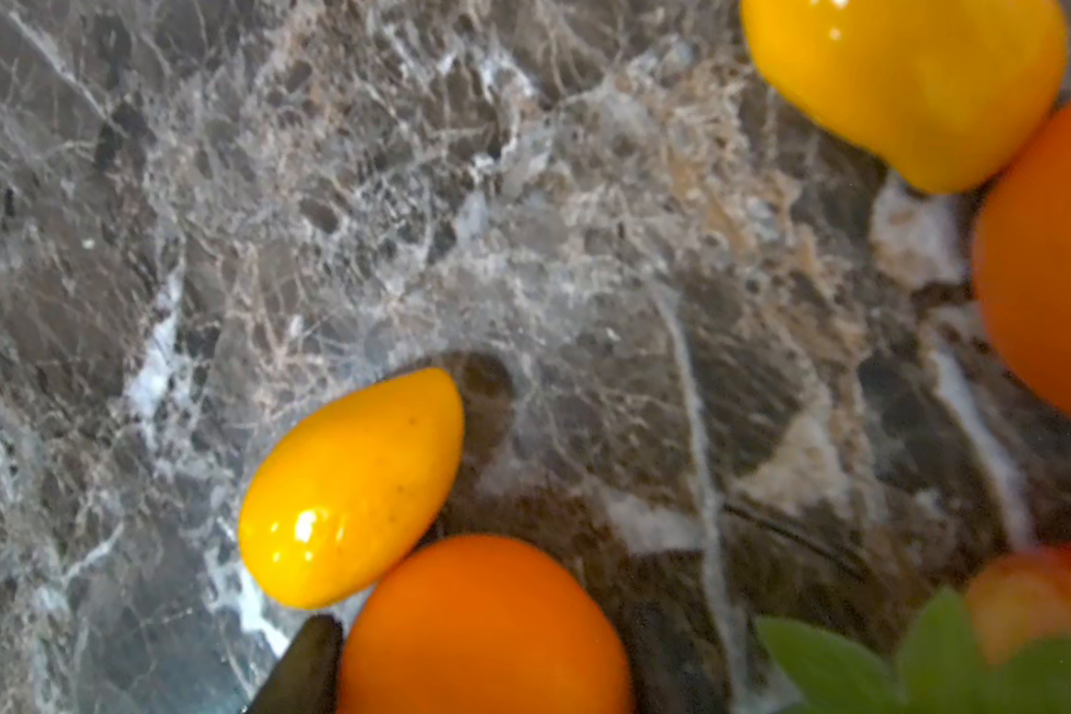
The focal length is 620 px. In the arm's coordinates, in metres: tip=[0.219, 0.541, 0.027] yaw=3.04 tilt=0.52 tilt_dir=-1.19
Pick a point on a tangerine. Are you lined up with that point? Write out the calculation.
Tangerine: at (483, 708)
Going straight down, the gripper lands at: (478, 642)
Gap right in the image: about 0.007 m
Gap up in the image: about 0.005 m (measured in the arm's xy plane; from this camera angle, the point appears below the landing spot)
Image right, in the arm's axes = (cos(yaw), sin(yaw)) = (cos(3.04), sin(3.04)) = (-0.995, 0.101)
Image up, in the arm's axes = (-sin(yaw), cos(yaw)) = (-0.101, -0.995)
Move = gap right * image right + gap up * image up = 0.007 * (-0.995, 0.101) + 0.005 * (-0.101, -0.995) = (-0.007, -0.004) m
New position = tip + move = (0.219, 0.541) + (-0.007, -0.004) = (0.212, 0.537) m
Length of the move = sqrt((-0.007)^2 + (-0.004)^2) = 0.008 m
Lined up (within 0.02 m)? 0.008 < 0.02, so yes
